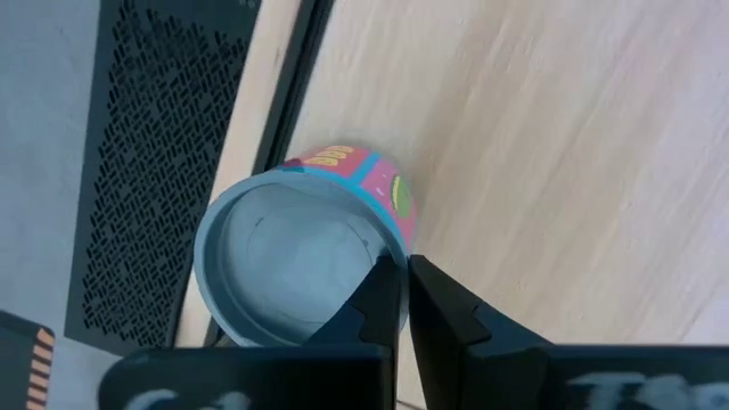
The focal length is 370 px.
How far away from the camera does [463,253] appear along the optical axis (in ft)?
0.539

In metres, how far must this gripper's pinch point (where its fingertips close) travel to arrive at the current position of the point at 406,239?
0.010

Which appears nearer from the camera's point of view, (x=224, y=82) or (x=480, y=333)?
(x=480, y=333)

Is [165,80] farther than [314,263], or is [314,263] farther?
[165,80]

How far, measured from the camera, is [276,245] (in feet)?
0.385

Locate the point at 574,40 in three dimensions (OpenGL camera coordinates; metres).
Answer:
(0.079, 0.064, -0.140)

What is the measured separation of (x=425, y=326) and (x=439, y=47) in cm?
11.2

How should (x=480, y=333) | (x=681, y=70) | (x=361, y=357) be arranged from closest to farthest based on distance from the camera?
1. (x=361, y=357)
2. (x=480, y=333)
3. (x=681, y=70)

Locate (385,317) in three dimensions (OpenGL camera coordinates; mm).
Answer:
(3, -20, -68)

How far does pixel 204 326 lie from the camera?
0.214 m

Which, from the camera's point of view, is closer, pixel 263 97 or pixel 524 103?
pixel 524 103

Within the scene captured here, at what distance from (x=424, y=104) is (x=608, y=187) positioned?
3.29 inches

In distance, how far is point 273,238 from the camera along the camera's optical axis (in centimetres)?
11.7

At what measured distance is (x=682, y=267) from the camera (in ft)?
0.511

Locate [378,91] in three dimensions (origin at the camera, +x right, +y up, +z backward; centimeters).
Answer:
(0.4, 4.8, -15.3)

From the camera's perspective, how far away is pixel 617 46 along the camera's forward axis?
0.139 metres

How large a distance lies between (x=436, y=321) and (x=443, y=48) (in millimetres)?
114

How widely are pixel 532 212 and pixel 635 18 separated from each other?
0.081m

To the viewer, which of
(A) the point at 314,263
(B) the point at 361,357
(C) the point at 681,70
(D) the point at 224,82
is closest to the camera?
(B) the point at 361,357

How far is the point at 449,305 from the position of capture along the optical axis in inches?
2.90

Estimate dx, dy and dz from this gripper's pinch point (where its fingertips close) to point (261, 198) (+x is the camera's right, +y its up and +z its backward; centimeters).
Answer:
(-4.3, 2.2, -0.3)

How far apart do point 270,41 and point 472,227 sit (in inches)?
4.80

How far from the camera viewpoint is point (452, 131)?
153mm

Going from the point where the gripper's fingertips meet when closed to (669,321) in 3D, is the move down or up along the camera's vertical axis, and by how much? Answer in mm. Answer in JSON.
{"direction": "down", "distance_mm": 31}

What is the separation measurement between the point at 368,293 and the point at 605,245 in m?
0.128

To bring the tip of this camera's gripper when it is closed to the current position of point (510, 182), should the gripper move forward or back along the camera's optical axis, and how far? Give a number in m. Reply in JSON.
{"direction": "forward", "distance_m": 0.045}

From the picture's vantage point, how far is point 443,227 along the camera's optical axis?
16.2cm
